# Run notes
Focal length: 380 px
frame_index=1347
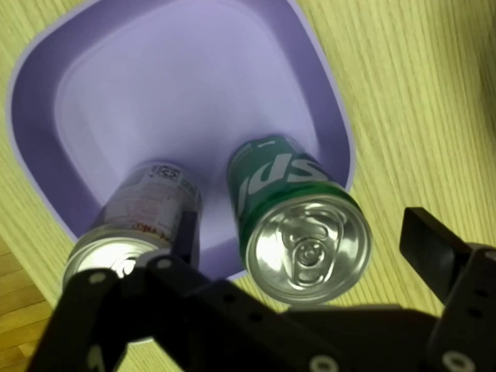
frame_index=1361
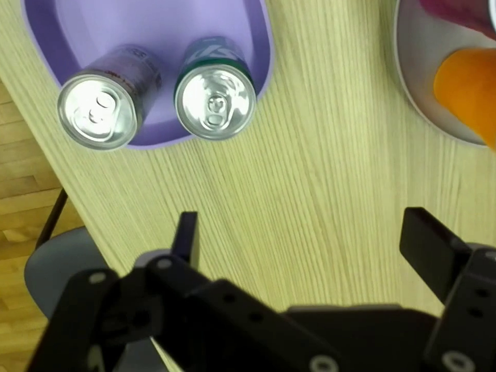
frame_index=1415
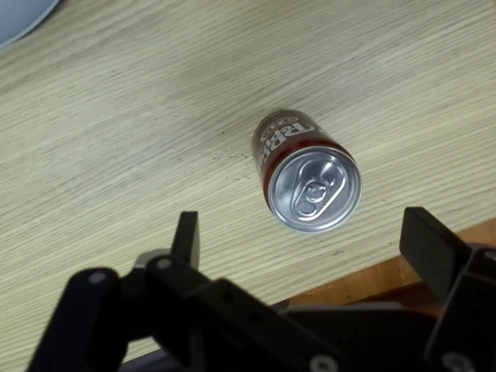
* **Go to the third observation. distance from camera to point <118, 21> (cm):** 27.8
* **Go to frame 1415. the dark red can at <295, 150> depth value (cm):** 20.7
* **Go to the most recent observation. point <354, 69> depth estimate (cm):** 30.1
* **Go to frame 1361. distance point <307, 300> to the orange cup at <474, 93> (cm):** 30.4
